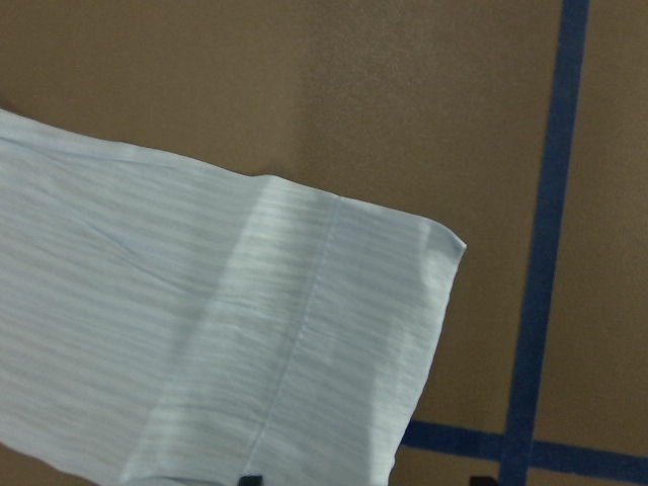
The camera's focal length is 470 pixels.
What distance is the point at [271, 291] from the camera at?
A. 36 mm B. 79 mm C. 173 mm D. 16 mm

C

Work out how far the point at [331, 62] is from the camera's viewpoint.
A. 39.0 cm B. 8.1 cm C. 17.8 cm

C

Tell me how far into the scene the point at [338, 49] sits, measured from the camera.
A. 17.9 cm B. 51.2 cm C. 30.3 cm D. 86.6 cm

A

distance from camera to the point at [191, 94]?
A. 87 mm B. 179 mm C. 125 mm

B

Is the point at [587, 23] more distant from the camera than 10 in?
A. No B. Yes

A

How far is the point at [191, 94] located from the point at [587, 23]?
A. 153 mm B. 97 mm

A

